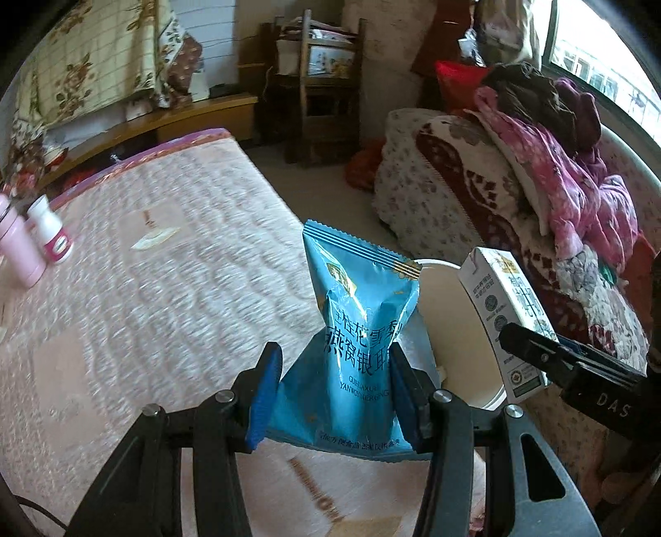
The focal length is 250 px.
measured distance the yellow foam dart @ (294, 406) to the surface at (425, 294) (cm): no yellow foam dart in this image
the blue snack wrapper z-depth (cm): 10.4
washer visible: no
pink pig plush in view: no
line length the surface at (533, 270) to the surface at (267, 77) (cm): 160.5
